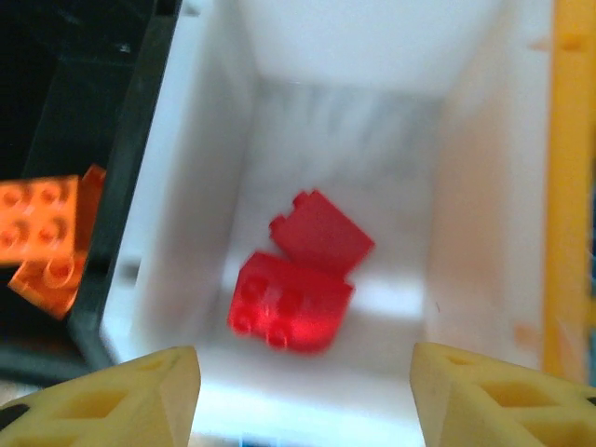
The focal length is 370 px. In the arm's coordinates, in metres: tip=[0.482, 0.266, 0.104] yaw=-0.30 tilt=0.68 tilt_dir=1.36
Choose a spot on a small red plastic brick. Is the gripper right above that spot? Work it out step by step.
Small red plastic brick: at (289, 304)
Spot straight below the gripper: (313, 343)
Error right in the image ~ -0.010 m
Error up in the image ~ 0.016 m
Image right, in the arm's axes = (cos(yaw), sin(yaw)) = (cos(-0.30), sin(-0.30)) = (0.955, -0.296)
Image up, in the arm's axes = (-sin(yaw), cos(yaw)) = (0.296, 0.955)
Move = error right * image right + error up * image up = -0.010 * (0.955, -0.296) + 0.016 * (0.296, 0.955) = (-0.005, 0.018) m
New position = tip + move = (0.482, 0.266) + (-0.005, 0.018) = (0.477, 0.284) m
Length of the move = sqrt((-0.005)**2 + 0.018**2) = 0.019 m
Lined up (within 0.02 m)? 0.019 < 0.02, so yes
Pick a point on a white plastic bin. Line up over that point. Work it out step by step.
White plastic bin: at (394, 106)
Spot straight below the gripper: (313, 343)
Error right in the image ~ 0.044 m
Error up in the image ~ 0.117 m
Image right, in the arm's axes = (cos(yaw), sin(yaw)) = (cos(-0.30), sin(-0.30)) = (0.955, -0.296)
Image up, in the arm's axes = (-sin(yaw), cos(yaw)) = (0.296, 0.955)
Move = error right * image right + error up * image up = 0.044 * (0.955, -0.296) + 0.117 * (0.296, 0.955) = (0.077, 0.099) m
New position = tip + move = (0.482, 0.266) + (0.077, 0.099) = (0.559, 0.365) m
Length of the move = sqrt(0.077**2 + 0.099**2) = 0.125 m
Already lined up (within 0.02 m)? 0.125 >= 0.02, so no
